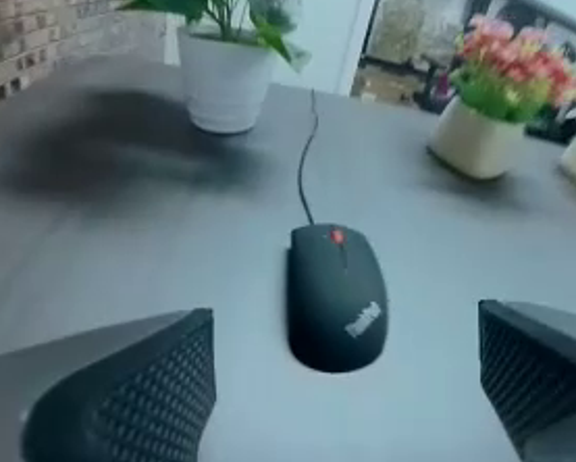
| pixel of the mouse | (337,300) |
| camera depth of point (238,59) (metres) | 0.284 |
| nearest pick (point (381,113), point (159,34)) | point (381,113) |
